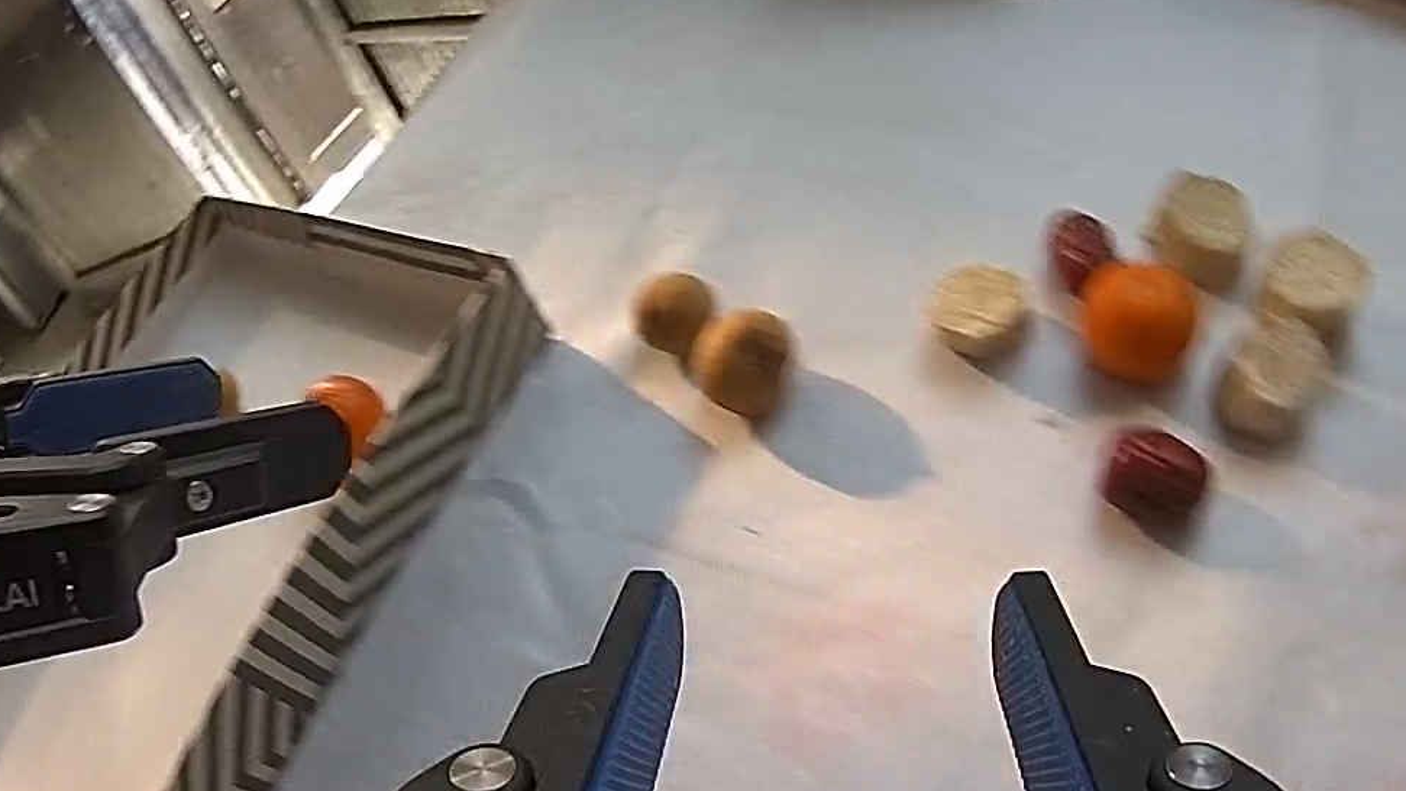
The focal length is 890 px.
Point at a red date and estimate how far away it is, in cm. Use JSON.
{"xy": [1157, 478], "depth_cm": 19.8}
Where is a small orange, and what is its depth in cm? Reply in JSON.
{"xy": [1141, 315], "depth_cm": 21.7}
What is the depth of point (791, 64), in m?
0.353
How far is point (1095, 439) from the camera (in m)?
0.224
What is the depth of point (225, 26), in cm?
154.0
